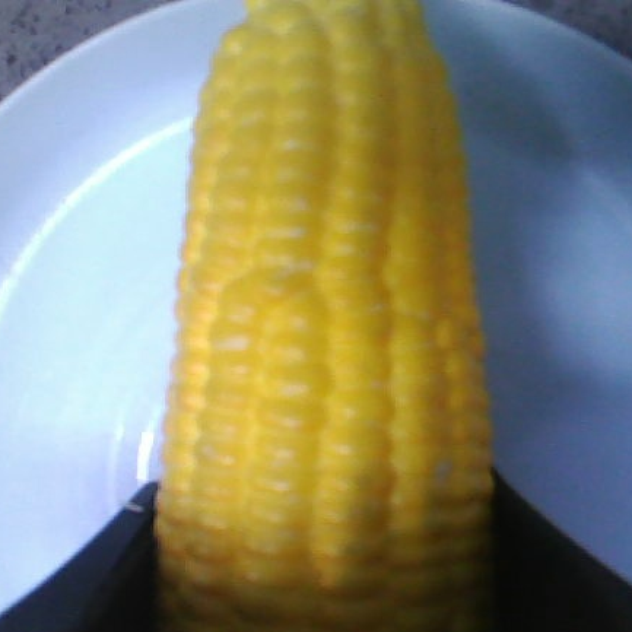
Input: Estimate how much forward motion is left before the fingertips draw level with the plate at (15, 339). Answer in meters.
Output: 0.043 m
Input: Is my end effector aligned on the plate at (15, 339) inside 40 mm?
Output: no
